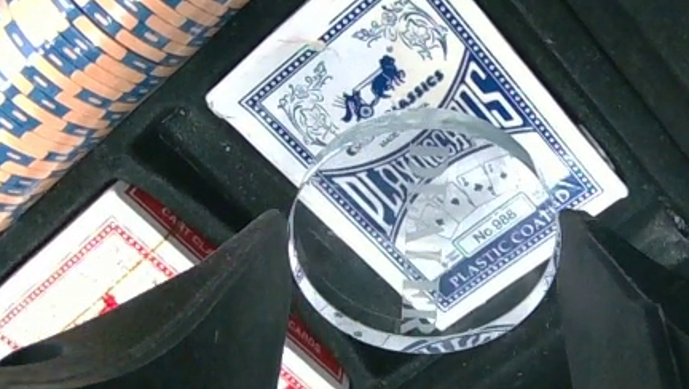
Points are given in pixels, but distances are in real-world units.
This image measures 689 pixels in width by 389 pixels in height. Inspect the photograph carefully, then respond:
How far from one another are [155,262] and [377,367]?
71 millimetres

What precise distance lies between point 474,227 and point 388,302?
0.025 m

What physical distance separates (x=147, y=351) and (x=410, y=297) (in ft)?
0.269

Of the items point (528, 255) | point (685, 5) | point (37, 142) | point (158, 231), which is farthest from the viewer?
point (158, 231)

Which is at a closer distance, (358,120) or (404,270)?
(404,270)

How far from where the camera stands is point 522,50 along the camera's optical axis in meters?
0.161

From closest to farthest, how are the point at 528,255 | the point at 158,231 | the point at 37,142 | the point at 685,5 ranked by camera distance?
the point at 685,5, the point at 528,255, the point at 37,142, the point at 158,231

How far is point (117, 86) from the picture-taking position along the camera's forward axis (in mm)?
163

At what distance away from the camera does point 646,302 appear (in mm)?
86

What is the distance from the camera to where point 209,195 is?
200mm

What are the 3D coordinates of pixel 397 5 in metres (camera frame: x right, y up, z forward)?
(0.013, 0.044, 0.158)

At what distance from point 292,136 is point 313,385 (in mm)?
77

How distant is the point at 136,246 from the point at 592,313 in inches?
5.01

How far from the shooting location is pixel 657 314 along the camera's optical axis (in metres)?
0.082

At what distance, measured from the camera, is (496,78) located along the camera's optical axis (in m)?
0.162

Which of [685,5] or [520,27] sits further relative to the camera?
[520,27]

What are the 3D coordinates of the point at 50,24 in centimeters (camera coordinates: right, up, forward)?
(-6.2, 3.6, 15.3)

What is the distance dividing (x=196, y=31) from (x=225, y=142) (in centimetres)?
4.5

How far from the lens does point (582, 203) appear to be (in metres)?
0.176

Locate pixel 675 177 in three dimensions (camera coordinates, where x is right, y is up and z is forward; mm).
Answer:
(81, 4, 160)

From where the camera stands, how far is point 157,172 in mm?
192

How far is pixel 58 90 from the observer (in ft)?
0.523
